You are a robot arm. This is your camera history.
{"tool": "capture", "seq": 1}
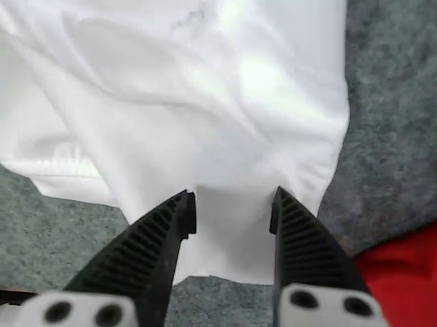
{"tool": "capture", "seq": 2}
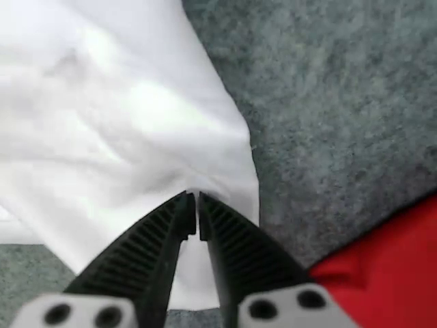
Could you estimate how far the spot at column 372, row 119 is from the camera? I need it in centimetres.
11.5 cm
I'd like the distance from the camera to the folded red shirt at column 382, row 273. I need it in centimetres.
13.0 cm
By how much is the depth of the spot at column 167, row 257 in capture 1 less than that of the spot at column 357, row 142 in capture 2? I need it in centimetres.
2.0 cm
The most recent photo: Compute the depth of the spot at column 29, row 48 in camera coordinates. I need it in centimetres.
10.7 cm
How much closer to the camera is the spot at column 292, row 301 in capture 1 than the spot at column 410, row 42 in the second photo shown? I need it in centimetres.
2.6 cm
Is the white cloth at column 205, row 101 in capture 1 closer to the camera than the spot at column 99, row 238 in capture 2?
yes
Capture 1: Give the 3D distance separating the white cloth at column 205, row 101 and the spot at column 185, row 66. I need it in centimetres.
1.5 cm
